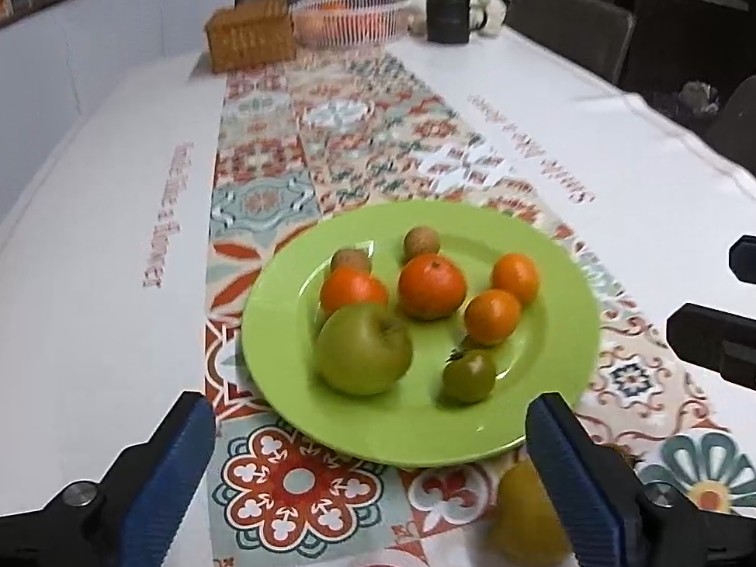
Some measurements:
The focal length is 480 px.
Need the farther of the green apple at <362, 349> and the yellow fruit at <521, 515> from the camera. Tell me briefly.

The green apple is deeper.

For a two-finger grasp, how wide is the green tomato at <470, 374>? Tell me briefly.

The green tomato at <470, 374>: about 2.9 cm.

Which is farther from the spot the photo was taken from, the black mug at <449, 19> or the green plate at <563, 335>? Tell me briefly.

The black mug is further away.

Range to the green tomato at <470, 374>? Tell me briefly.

The camera is 23.6 cm from the green tomato at <470, 374>.

